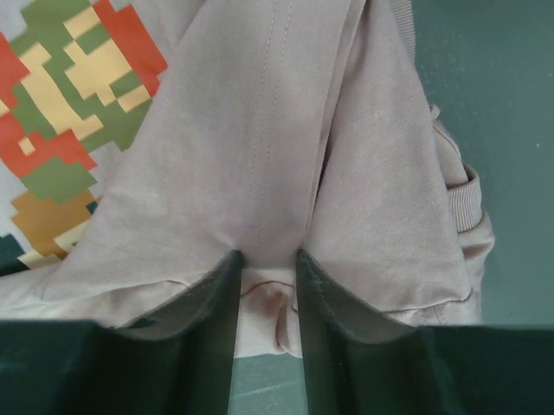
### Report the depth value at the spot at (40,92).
15 cm.

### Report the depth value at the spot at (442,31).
14 cm.

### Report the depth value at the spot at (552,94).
14 cm.

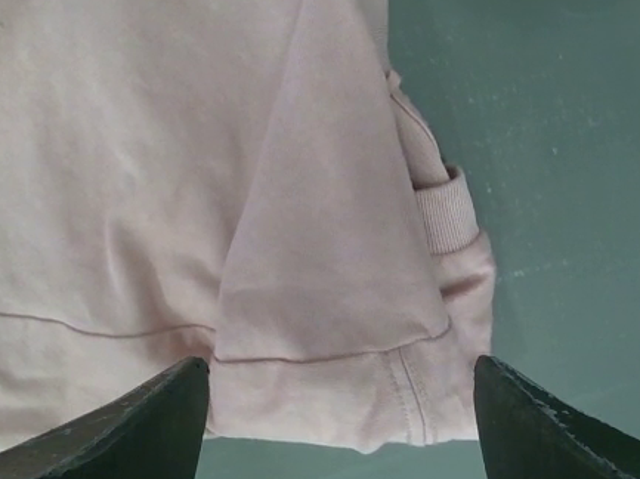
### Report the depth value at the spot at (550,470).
9 cm.

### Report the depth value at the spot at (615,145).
19 cm.

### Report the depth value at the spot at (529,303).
21 cm.

